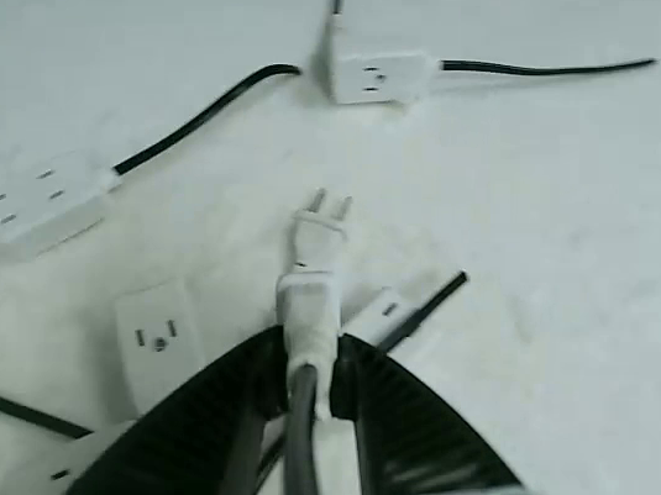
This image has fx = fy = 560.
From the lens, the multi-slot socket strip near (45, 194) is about 248 millimetres away.
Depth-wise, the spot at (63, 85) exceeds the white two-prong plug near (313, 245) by 55 millimetres.
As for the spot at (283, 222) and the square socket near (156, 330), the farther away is the spot at (283, 222).
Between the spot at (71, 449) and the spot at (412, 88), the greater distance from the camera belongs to the spot at (412, 88).
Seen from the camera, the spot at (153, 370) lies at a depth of 204 millimetres.
